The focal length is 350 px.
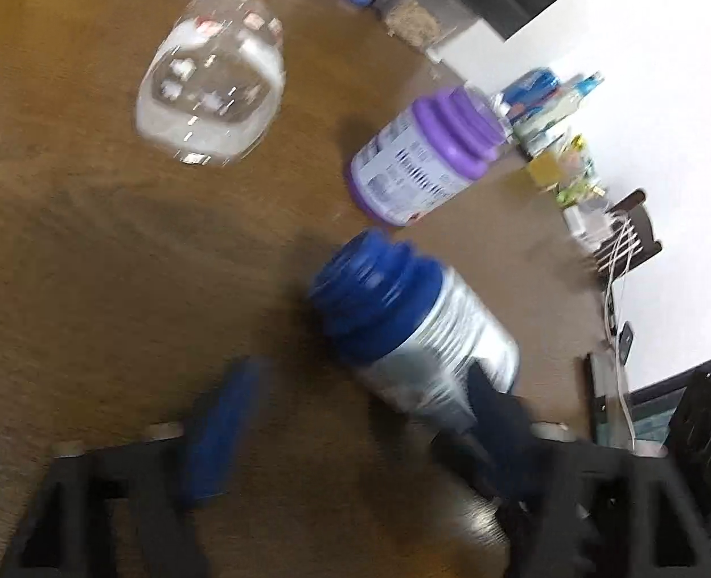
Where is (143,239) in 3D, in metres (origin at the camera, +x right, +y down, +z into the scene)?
(-0.090, -0.020, 0.128)

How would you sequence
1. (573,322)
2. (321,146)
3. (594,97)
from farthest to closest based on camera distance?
(594,97), (573,322), (321,146)

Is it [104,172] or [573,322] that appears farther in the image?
[573,322]

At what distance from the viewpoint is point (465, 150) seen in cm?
17.8

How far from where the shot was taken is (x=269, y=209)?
0.177 m

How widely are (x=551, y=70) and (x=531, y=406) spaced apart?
0.687m

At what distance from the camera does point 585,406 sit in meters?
0.383

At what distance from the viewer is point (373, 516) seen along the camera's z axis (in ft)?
0.483

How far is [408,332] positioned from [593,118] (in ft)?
2.857

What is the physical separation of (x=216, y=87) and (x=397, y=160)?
0.108 meters

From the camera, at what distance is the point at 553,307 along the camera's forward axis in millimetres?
407

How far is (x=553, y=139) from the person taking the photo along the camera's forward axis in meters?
0.656

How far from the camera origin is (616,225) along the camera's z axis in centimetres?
72.9

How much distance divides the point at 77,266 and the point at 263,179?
10.9 centimetres

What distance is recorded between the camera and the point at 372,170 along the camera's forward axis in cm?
20.5

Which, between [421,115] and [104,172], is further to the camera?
[421,115]

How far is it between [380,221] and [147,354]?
16.4 cm

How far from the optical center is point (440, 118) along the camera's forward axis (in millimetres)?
172

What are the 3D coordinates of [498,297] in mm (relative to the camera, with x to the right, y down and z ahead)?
(133, 9, 306)

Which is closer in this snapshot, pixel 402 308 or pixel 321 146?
pixel 402 308

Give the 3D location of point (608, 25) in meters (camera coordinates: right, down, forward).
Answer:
(0.524, -0.529, 0.416)

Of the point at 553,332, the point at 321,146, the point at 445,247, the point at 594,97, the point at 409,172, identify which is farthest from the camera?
the point at 594,97

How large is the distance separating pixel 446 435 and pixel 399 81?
38.9 cm
